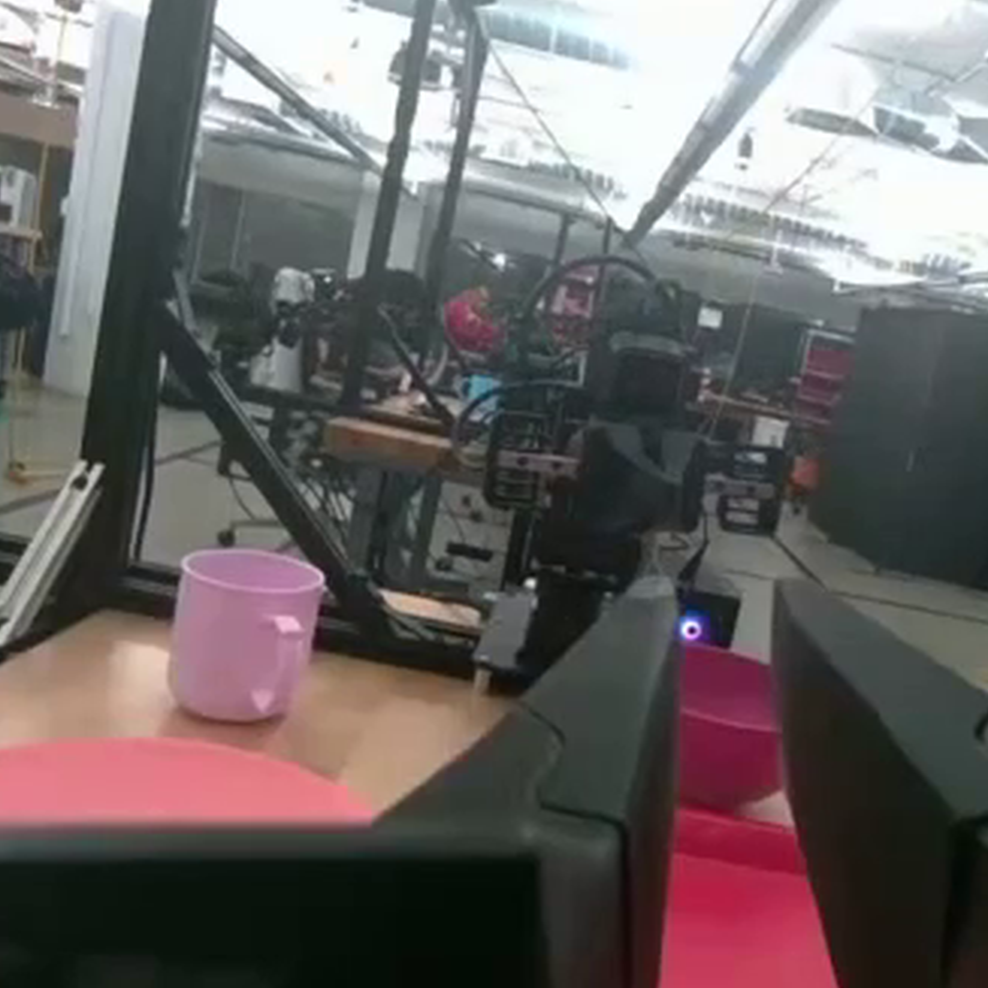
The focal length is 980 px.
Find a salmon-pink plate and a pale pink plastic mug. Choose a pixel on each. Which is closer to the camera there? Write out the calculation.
Salmon-pink plate: pixel (149, 781), depth ≈ 49.7 cm
Pale pink plastic mug: pixel (225, 617), depth ≈ 59.8 cm
Depths: 49.7 < 59.8
Closer to the camera: salmon-pink plate
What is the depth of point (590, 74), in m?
4.786
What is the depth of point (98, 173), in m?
4.700
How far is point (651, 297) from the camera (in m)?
0.690
